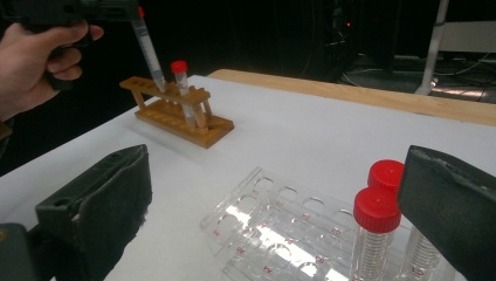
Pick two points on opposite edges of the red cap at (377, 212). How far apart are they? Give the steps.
Real size: about 2.1 cm
Endpoints: (377, 189), (377, 232)
Apparent size = 232 - 189 = 43 px
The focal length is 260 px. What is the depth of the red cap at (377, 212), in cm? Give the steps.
Distance from the camera = focal length * real size / apparent size = 260 * 2.1 / 43 = 12.7 cm
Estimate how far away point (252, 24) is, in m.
1.570
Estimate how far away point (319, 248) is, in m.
0.168
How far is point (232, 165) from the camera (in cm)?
36.4
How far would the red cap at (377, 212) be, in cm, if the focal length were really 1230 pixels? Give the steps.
Distance from the camera = focal length * real size / apparent size = 1230 * 2.1 / 43 = 60.1 cm
